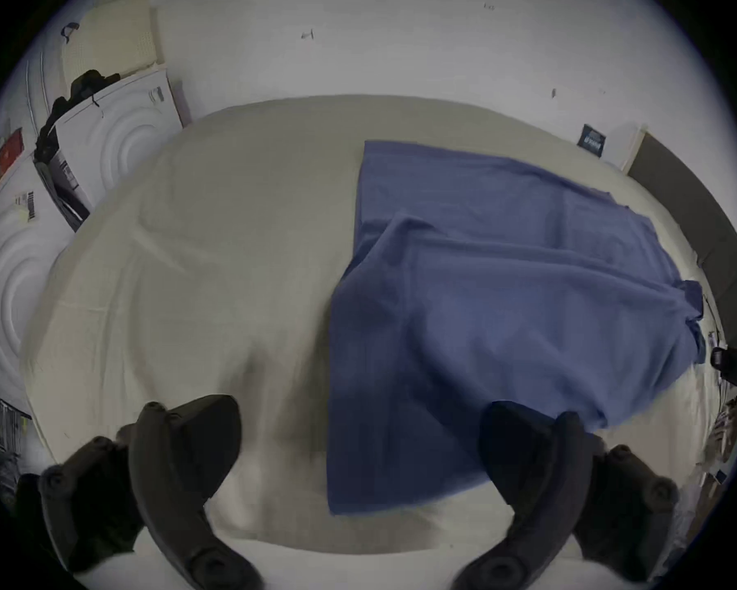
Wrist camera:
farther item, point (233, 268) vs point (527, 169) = point (527, 169)
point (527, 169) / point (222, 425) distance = 41.0 centimeters
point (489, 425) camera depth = 7.5 centimeters
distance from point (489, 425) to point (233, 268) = 18.7 centimeters
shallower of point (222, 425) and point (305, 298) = point (222, 425)
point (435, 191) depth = 20.8 centimeters
